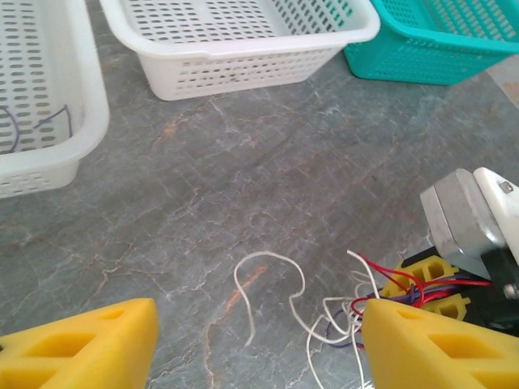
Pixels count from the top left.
- fingertips nearer the white basket at (199,48) or the teal basket at (440,42): the white basket
